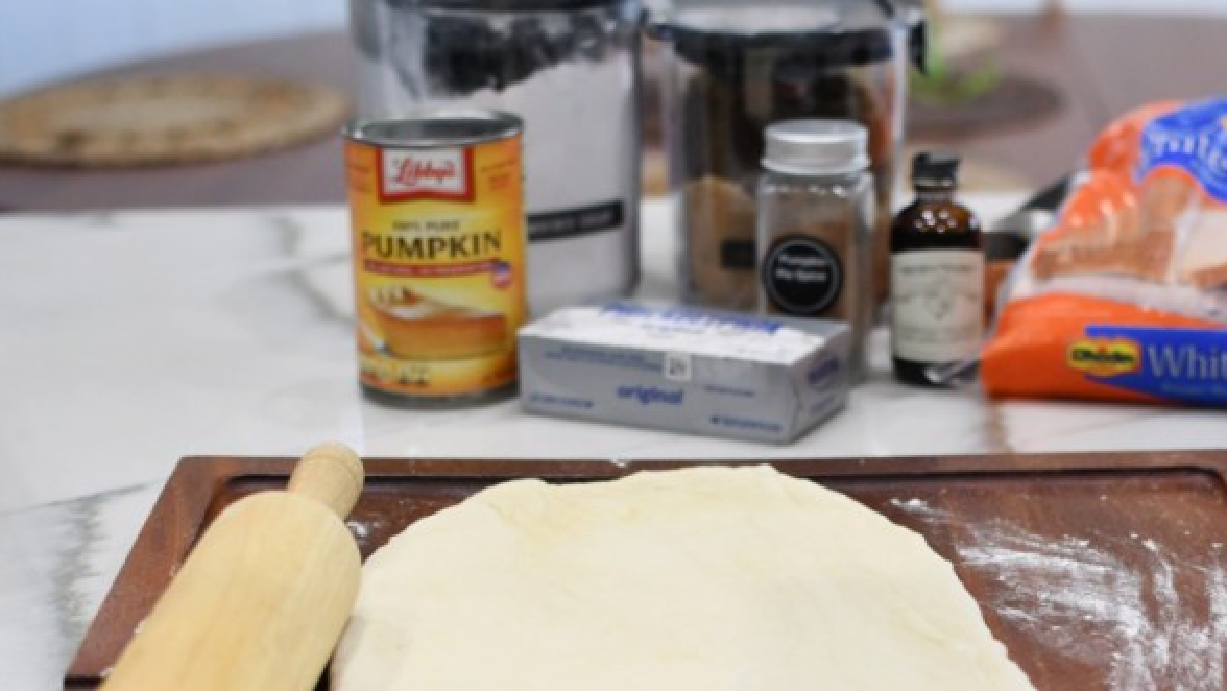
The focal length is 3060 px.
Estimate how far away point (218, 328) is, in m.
1.375
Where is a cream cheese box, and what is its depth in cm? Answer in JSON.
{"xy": [687, 368], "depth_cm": 122.5}
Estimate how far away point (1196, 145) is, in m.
1.322
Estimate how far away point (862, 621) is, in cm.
102.1
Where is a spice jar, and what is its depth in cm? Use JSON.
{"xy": [816, 226], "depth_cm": 125.1}
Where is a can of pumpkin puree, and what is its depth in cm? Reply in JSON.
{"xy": [437, 255], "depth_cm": 121.2}
